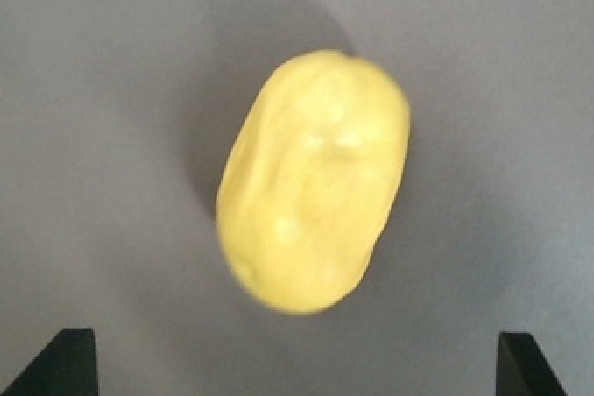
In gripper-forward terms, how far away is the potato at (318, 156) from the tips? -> It's 1.0 inches.
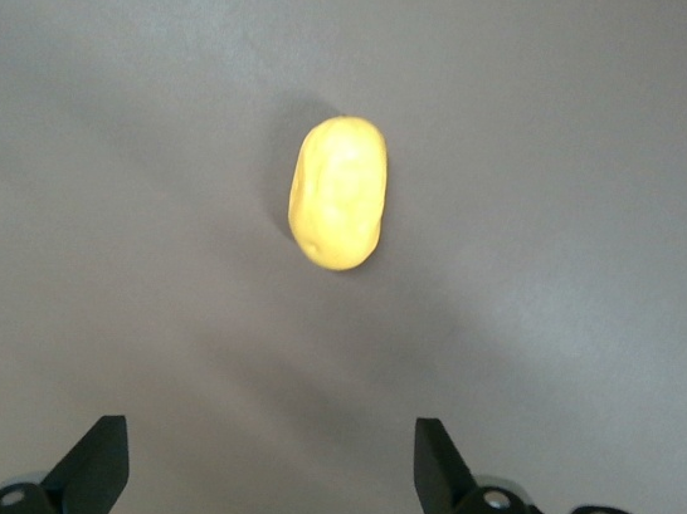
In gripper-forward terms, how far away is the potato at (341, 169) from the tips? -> It's 3.9 inches.
